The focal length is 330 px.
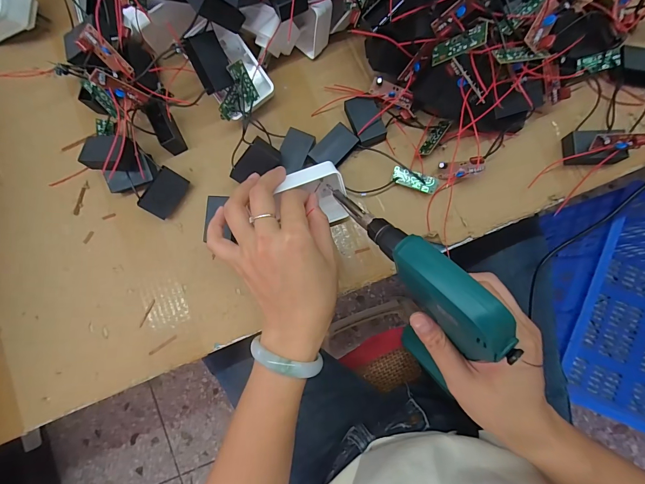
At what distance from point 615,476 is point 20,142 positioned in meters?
0.670

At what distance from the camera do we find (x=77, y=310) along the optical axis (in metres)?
0.342

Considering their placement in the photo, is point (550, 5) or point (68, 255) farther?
point (68, 255)

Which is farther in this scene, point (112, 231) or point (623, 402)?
point (623, 402)

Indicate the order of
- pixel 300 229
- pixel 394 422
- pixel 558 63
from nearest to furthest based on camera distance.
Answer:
pixel 300 229 < pixel 558 63 < pixel 394 422

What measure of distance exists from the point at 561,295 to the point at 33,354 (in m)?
0.920

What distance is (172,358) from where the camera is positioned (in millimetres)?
329

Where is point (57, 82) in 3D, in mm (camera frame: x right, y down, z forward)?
(-308, -186, 378)

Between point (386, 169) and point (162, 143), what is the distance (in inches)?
9.18

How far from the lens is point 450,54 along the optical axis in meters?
0.263

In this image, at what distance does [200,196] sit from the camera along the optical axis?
1.146 ft

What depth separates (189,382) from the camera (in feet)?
3.489

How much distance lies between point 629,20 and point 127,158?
492mm

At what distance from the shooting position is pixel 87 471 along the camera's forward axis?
3.475ft

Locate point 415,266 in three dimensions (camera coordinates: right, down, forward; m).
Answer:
(0.062, 0.016, 0.219)

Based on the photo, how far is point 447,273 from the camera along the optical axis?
0.209 metres

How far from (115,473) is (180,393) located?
12.84 inches

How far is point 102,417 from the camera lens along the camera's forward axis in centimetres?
107.6

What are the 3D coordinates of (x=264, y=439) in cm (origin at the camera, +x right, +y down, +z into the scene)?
(-4.6, 16.0, 26.3)

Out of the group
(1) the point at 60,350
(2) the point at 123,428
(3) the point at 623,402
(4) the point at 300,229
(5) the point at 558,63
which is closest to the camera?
(4) the point at 300,229

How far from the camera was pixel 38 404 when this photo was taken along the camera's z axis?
0.329 m

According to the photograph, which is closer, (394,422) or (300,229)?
(300,229)

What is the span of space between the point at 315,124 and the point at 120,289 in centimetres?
27.0
